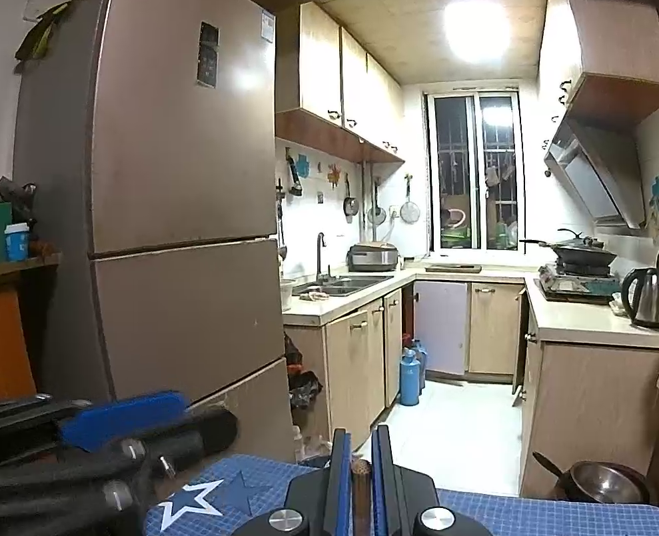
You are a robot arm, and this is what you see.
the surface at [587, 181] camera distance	191 centimeters
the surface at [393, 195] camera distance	330 centimeters
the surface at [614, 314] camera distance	135 centimeters
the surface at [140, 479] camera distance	9 centimeters
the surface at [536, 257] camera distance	291 centimeters
